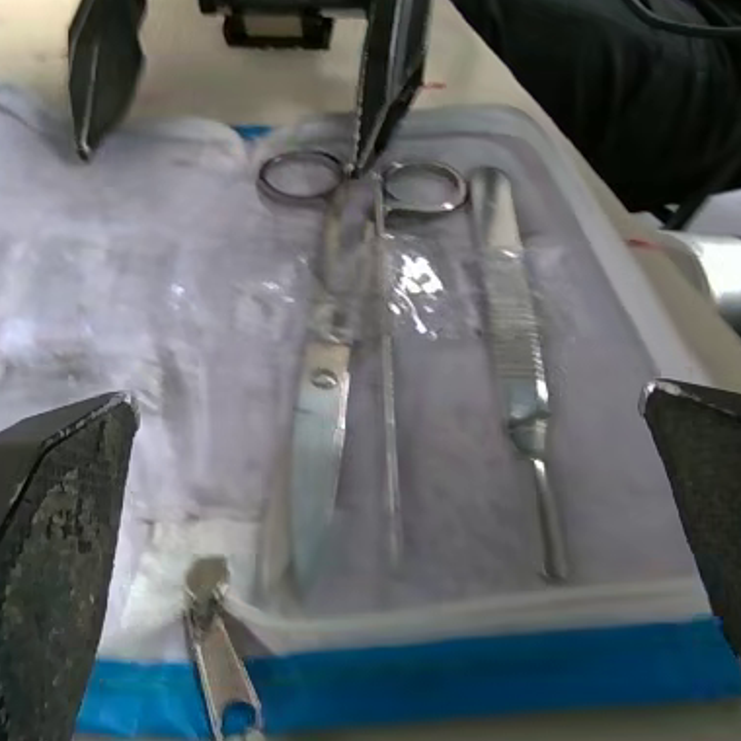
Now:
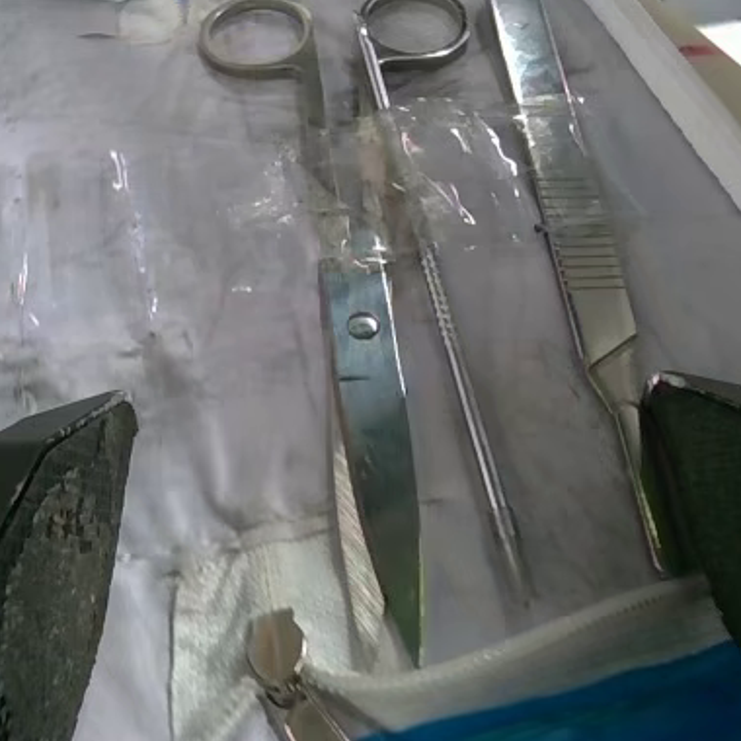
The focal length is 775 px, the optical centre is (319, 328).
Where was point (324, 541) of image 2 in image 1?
[260, 523]
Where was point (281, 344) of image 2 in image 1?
[264, 382]
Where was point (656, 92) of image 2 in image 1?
[591, 255]
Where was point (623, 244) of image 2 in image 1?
[537, 354]
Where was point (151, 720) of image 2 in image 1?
[104, 609]
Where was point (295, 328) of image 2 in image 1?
[276, 374]
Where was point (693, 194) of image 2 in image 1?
[599, 326]
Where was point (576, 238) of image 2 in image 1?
[508, 342]
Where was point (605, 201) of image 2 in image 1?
[531, 323]
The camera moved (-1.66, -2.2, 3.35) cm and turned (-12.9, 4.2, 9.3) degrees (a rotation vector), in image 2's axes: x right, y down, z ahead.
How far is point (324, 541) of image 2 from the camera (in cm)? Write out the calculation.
Match in image 1: (260, 523)
Lens distortion: small
With the camera's turn undone = (260, 523) rotated by (12.9, -4.2, -9.3) degrees = (223, 357)
Shift in y = 357 − 541 = -184 px
Pixels from centre = 357 − 328 = 29 px
Depth = (focal length × move down − pixels from centre × move ahead) / shift = (775 × (-2.2) − 29 × 3.35) / (-184) = (-1705 − 97.15) / (-184) = -1802.15 / (-184) = 9.8 cm
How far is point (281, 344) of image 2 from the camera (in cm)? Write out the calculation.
Match in image 1: (264, 382)
Lens distortion: small
With the camera's turn undone = (264, 382) rotated by (12.9, -4.2, -9.3) degrees = (201, 220)
Shift in y = 220 − 344 = -124 px
Pixels from centre = 220 − 328 = -108 px
Depth = (focal length × move down − pixels from centre × move ahead) / shift = (775 × (-2.2) − (-108) × 3.35) / (-124) = (-1705 − (-361.8)) / (-124) = -1343.2 / (-124) = 10.8 cm
